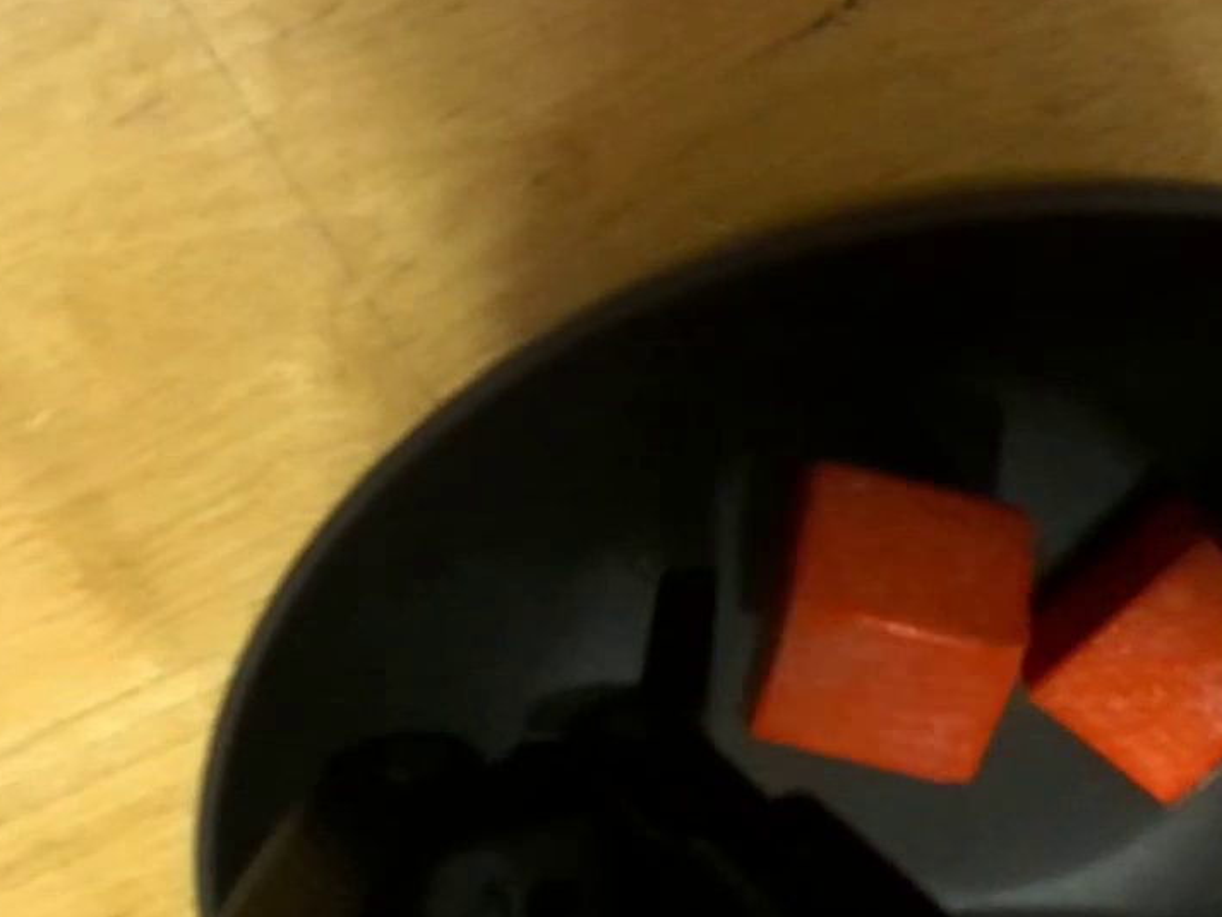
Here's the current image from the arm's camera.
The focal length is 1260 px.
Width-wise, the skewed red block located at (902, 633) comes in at 2.9 cm.
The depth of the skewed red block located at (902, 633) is 14.9 cm.
